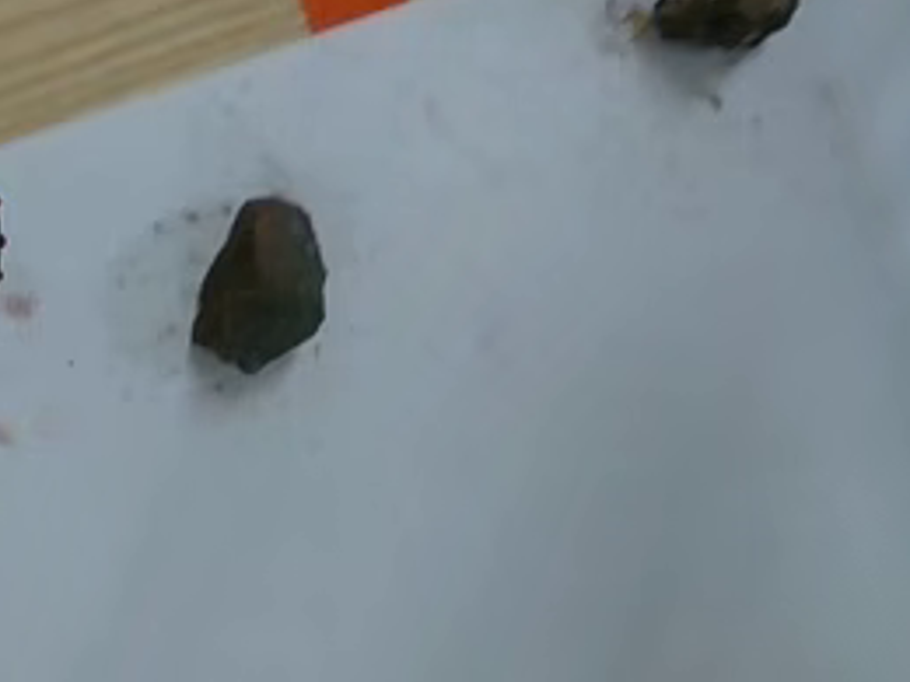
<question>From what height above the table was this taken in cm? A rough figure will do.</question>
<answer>about 23 centimetres</answer>
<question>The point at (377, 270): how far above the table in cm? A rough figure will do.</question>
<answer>about 0 centimetres</answer>
